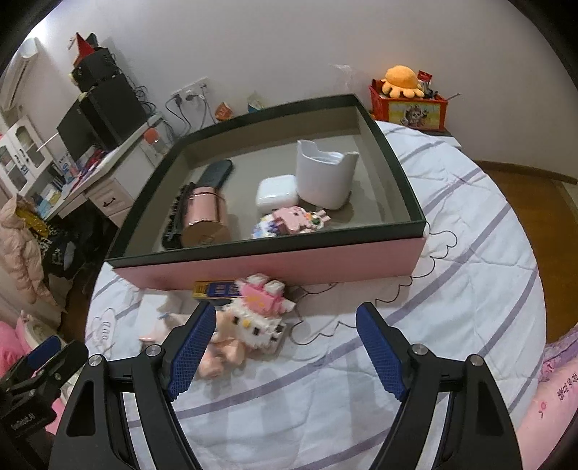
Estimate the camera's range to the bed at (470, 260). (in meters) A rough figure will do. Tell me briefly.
The distance between the lens and the bed at (470, 260) is 0.14 m.
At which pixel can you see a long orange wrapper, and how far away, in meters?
I don't see any long orange wrapper in this image.
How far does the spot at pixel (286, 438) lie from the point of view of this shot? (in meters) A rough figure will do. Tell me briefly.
The spot at pixel (286, 438) lies at roughly 0.11 m from the camera.
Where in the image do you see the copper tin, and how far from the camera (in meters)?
(206, 217), 0.18 m
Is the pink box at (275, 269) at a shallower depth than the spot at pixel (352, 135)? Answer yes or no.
yes
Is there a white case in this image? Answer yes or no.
yes
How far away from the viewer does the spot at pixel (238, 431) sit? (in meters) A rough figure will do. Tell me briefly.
Looking through the camera, the spot at pixel (238, 431) is about 0.12 m away.
